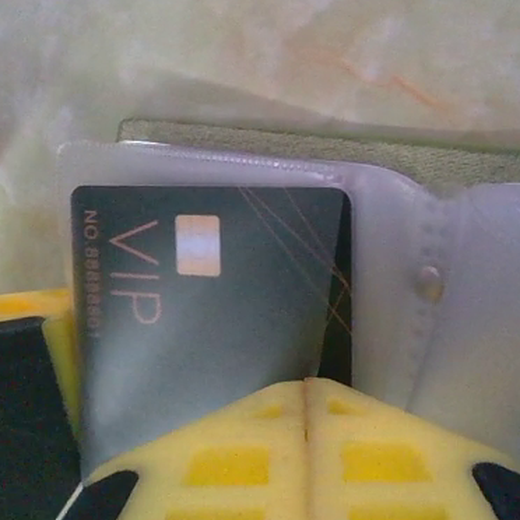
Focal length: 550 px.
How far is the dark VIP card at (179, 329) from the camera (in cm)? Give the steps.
Real size ≈ 5.2 cm
Edge pixels: (80, 329), (350, 329)
Size in the image = 350 - 80 = 270 px
Distance from the camera = focal length · real size / size in the image = 550 · 5.2 / 270 = 10.6 cm
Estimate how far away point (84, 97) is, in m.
0.14
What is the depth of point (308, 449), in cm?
6.8
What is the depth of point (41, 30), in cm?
14.9
